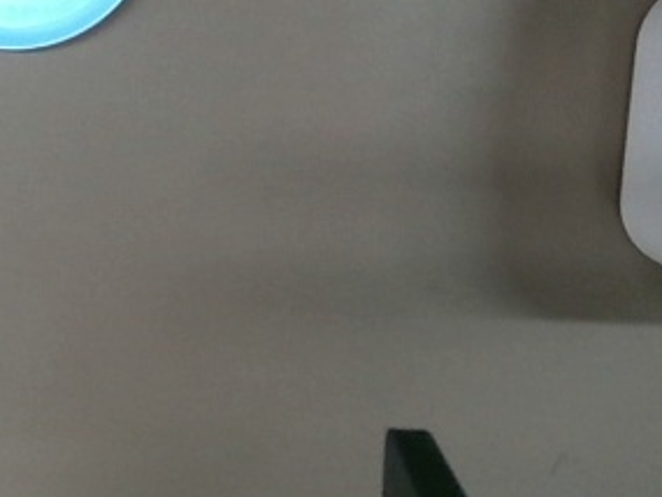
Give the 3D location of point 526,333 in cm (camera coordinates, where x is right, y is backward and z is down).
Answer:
(13.5, -68.2, 5.8)

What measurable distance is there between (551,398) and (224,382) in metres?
0.238

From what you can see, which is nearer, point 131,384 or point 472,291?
point 131,384

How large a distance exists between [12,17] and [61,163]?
0.333 ft

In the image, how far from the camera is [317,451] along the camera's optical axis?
665 millimetres

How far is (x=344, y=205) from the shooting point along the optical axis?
0.630m

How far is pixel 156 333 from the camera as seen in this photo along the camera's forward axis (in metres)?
0.619

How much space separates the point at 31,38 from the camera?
54.4 centimetres

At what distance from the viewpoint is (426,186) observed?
64.1 centimetres

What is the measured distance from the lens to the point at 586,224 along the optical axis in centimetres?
67.4

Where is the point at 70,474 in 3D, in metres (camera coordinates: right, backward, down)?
(-0.181, -0.627, 0.158)

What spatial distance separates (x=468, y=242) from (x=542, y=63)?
133mm

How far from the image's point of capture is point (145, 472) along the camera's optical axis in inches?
25.16

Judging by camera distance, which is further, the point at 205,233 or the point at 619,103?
the point at 619,103

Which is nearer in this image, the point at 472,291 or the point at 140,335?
the point at 140,335

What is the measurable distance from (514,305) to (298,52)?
23.7cm

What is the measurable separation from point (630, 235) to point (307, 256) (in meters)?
0.222

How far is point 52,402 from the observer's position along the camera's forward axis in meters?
0.612

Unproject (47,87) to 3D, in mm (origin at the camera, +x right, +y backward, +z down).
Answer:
(-185, -565, -105)

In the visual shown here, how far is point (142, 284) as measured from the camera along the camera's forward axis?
60.9 cm

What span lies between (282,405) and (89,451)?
0.138 metres
